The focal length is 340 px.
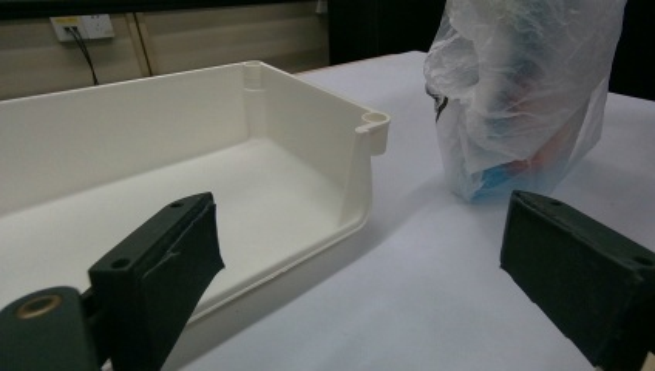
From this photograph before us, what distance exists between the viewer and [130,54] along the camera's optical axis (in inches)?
51.62

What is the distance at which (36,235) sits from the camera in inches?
9.47

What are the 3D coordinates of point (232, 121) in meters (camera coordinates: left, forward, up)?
(0.099, 0.349, 0.067)

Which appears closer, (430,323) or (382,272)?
(430,323)

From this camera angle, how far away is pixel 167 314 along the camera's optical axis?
6.8 centimetres

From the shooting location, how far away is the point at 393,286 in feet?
0.68

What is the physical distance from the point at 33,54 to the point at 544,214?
4.998 ft

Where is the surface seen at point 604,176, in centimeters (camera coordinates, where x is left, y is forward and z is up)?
(-26.4, 31.7, 0.8)

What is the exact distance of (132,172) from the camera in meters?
0.31

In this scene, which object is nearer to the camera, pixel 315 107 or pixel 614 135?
pixel 315 107

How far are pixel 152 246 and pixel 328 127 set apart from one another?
0.22 meters

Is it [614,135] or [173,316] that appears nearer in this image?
[173,316]

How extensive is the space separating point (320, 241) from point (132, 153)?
0.21 meters

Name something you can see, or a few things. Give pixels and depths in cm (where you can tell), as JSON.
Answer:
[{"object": "tray", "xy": [193, 155], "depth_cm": 33.5}, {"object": "bag", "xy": [518, 93]}]

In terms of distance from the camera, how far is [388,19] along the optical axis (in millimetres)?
1400

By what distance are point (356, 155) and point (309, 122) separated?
9.7 centimetres

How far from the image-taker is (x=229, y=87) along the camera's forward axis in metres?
0.34

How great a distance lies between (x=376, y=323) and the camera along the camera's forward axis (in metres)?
0.19
